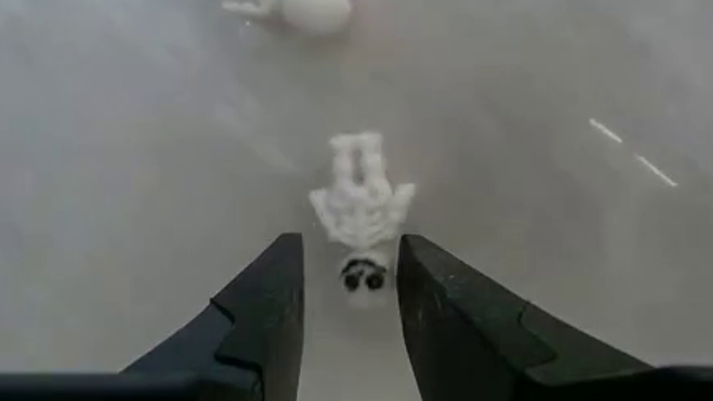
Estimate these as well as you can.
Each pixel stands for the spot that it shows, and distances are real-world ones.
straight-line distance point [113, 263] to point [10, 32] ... 6.5 centimetres
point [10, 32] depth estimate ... 12.8 centimetres
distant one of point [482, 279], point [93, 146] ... point [93, 146]
